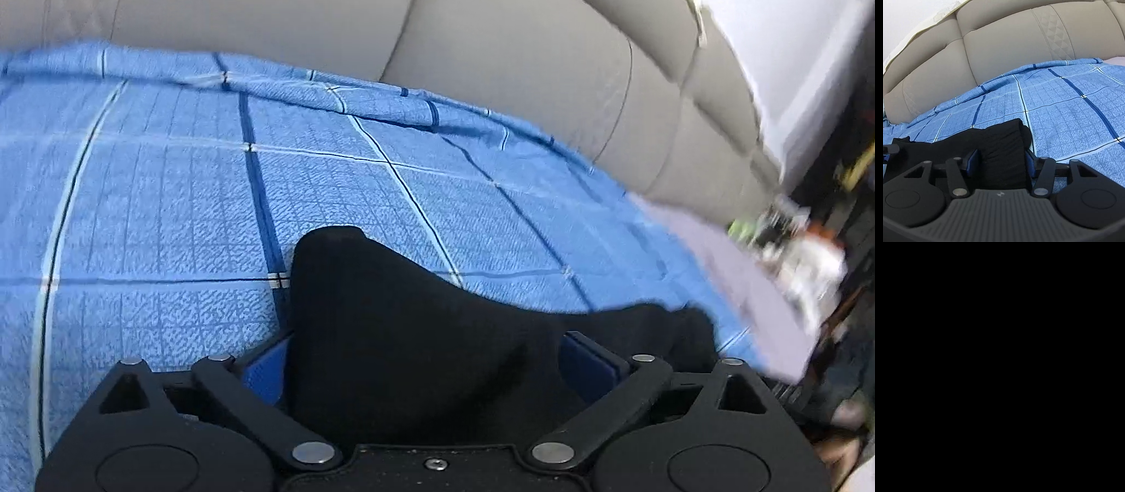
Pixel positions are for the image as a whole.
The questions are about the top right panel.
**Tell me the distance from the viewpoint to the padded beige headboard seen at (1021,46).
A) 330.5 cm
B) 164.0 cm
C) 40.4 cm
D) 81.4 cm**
C

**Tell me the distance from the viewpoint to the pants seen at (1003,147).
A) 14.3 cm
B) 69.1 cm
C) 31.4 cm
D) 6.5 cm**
A

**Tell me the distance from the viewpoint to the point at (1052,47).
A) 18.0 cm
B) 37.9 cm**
B

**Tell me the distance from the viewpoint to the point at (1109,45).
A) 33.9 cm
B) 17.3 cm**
A

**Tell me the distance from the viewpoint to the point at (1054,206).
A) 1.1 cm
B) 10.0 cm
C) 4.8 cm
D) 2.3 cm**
C

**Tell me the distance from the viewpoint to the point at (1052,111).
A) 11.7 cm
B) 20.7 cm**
B

